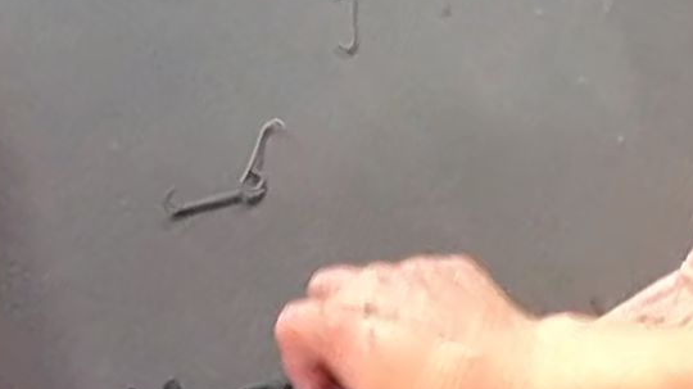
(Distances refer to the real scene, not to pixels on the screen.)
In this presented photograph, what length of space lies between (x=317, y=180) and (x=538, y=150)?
108 mm

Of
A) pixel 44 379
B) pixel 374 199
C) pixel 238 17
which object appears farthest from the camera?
pixel 238 17

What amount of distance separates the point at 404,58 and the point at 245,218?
4.67 inches

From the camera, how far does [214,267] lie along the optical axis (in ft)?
1.42

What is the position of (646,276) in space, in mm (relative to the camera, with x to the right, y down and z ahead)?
(134, 37, 416)

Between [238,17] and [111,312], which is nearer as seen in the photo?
[111,312]

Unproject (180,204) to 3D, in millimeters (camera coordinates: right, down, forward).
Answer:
(-78, 5, 448)

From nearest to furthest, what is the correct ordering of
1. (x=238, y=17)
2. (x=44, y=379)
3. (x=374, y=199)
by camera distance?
(x=44, y=379), (x=374, y=199), (x=238, y=17)

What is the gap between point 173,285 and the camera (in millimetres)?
429

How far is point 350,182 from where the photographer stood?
17.87 inches

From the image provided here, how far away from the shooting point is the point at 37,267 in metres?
0.43

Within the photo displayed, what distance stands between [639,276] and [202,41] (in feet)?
0.81

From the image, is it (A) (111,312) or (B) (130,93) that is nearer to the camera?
(A) (111,312)

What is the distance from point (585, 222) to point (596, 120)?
57 mm

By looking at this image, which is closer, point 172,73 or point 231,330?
point 231,330

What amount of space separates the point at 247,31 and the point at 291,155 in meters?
0.08

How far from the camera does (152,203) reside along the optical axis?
44.7 centimetres

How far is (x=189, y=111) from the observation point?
47.1 centimetres

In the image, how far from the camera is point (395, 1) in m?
0.51

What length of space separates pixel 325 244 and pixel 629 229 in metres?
0.14

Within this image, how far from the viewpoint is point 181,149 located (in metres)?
0.46

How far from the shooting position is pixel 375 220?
0.44m

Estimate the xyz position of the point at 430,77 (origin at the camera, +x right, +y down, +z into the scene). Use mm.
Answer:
(43, -60, 479)
